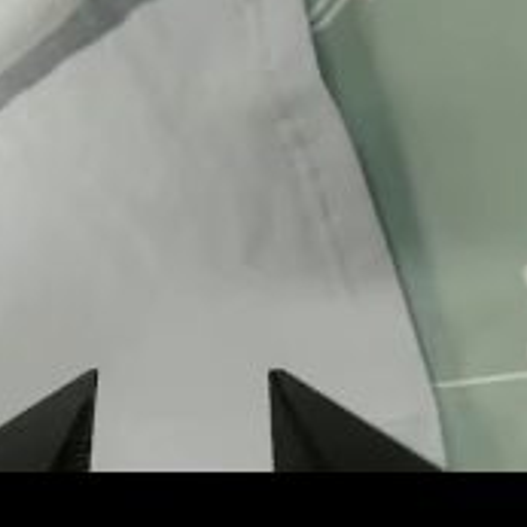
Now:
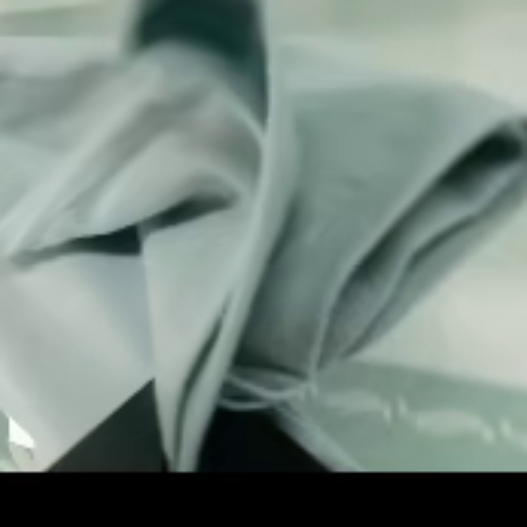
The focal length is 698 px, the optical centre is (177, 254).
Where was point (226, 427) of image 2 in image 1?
on the gripper
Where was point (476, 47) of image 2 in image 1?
out of view
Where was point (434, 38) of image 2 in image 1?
out of view
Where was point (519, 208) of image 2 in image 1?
out of view
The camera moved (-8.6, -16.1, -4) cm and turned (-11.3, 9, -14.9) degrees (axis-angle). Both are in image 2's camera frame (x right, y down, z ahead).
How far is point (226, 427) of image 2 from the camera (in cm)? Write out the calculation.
In image 1: it moves with the camera, so can't triangulate
Depth ≈ 15.1 cm
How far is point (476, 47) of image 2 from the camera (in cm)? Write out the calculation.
In image 1: out of view, so can't triangulate
Depth ≈ 21.6 cm
